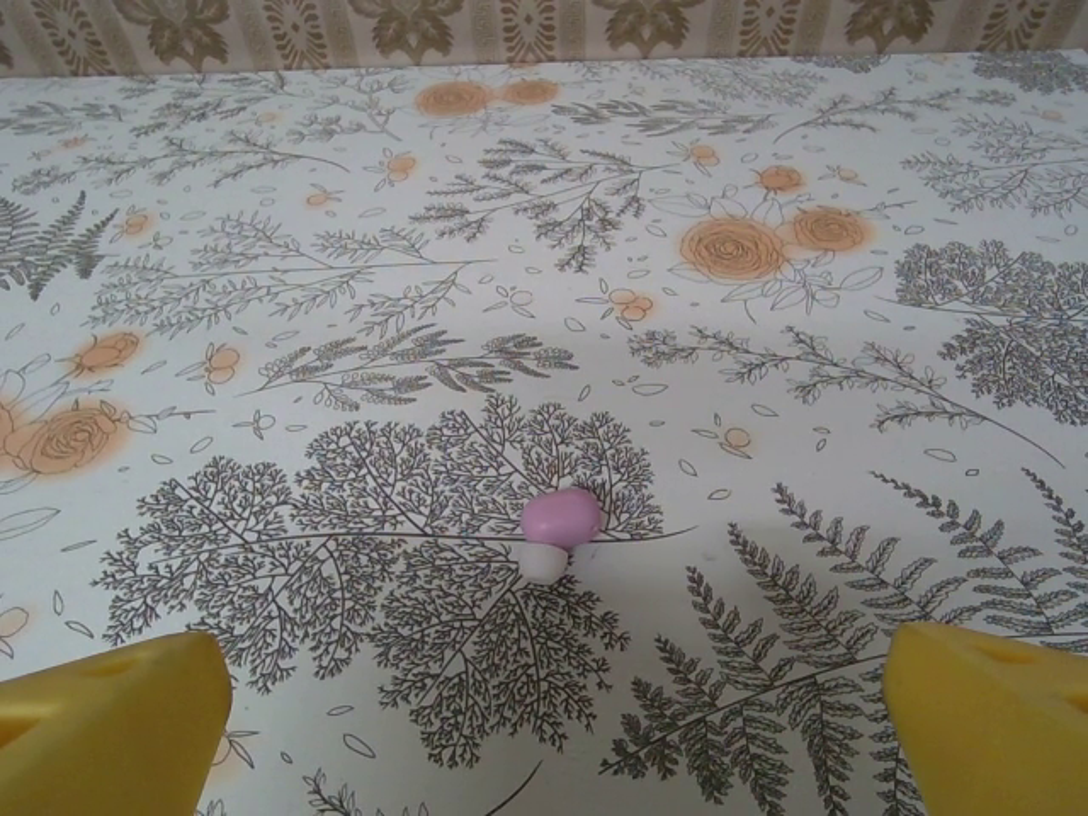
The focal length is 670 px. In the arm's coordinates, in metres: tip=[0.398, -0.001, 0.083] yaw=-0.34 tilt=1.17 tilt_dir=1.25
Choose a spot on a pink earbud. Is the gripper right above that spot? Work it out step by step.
Pink earbud: pixel (561, 532)
Where the gripper would land: (568, 778)
Error right in the image: about 0.000 m
Error up in the image: about 0.054 m
Image right, in the arm's axes = (cos(yaw), sin(yaw)) = (cos(-0.34), sin(-0.34)) = (0.943, -0.333)
Image up, in the arm's axes = (-sin(yaw), cos(yaw)) = (0.333, 0.943)
Move = error right * image right + error up * image up = 0.000 * (0.943, -0.333) + 0.054 * (0.333, 0.943) = (0.018, 0.051) m
Target = tip + move = (0.398, -0.001) + (0.018, 0.051) = (0.416, 0.050) m
Distance to move = sqrt(0.018^2 + 0.051^2) = 0.054 m
Lined up (within 0.02 m)? 0.054 >= 0.02, so no
